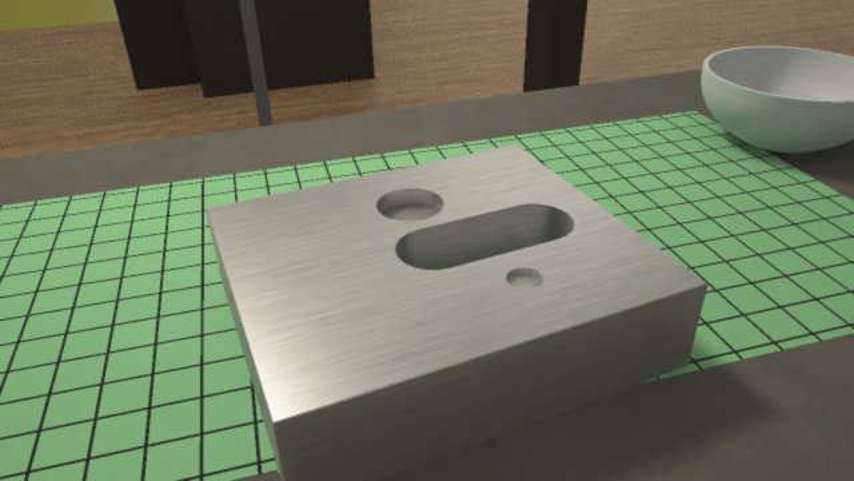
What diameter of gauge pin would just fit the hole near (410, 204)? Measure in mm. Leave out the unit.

38

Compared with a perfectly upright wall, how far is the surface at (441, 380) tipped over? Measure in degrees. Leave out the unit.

0

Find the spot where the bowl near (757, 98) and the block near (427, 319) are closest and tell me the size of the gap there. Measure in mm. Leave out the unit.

197

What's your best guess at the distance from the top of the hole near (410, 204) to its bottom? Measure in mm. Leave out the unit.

10

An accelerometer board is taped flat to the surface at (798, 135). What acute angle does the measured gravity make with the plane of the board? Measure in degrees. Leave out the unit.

31

